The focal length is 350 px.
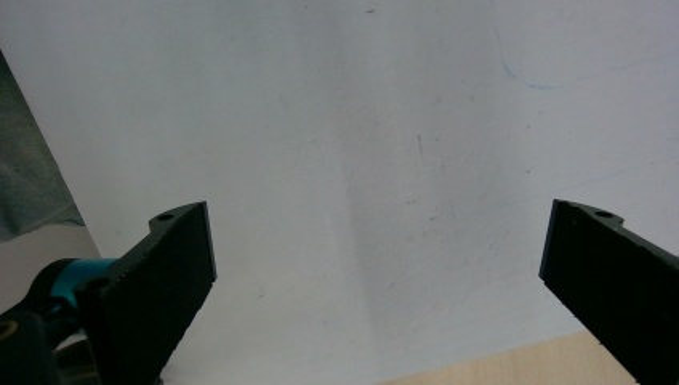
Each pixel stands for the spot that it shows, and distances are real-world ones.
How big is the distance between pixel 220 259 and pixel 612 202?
287mm

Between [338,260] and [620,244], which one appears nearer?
[620,244]

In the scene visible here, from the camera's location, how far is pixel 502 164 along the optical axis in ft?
0.789

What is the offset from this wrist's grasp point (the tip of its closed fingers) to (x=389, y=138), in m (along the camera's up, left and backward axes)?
(0.042, -0.025, -0.121)

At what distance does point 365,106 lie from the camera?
228 millimetres

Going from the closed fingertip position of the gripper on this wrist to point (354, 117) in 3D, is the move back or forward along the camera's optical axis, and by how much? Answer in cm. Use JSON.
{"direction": "forward", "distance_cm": 11.7}

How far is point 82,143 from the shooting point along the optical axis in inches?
8.92

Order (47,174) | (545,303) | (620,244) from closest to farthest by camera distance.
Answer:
(620,244) < (545,303) < (47,174)

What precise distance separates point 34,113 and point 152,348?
0.232 m

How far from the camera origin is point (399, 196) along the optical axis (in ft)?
0.796

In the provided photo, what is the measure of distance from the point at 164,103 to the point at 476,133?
0.206 m

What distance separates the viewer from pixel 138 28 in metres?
0.212

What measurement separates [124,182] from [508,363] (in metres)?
0.334

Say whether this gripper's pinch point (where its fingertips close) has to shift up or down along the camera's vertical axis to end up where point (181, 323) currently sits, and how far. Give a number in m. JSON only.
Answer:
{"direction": "down", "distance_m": 0.025}

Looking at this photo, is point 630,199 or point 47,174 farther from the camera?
point 47,174

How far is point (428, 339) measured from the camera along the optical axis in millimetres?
271

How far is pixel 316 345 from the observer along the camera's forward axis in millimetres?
268

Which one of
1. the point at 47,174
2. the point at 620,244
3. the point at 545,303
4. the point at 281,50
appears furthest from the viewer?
the point at 47,174

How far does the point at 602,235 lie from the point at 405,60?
0.173m

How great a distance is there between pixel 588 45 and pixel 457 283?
183mm

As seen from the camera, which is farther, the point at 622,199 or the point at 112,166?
the point at 622,199

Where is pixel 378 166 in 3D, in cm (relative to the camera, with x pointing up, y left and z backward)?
(1.7, -2.7, -23.7)

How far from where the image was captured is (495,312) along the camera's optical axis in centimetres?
26.8

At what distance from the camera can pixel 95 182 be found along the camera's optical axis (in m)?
0.233

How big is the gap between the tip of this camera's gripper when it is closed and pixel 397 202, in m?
0.135

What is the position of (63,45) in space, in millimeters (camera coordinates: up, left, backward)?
(90, 170, -212)

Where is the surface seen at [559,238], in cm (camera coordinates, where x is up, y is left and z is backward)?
(-1.2, -5.9, -9.2)
